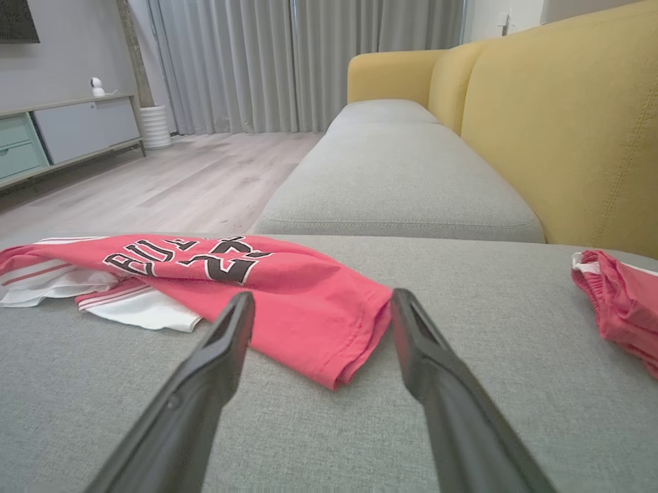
pixel [198, 144] range from camera	339 cm
pixel [354, 428] range from camera	21 cm
pixel [78, 80] range from camera	265 cm
pixel [174, 434] range from camera	6 cm
pixel [168, 62] range from camera	369 cm
pixel [39, 367] range from camera	26 cm
real distance pixel [78, 80] to pixel [354, 428]	347 cm
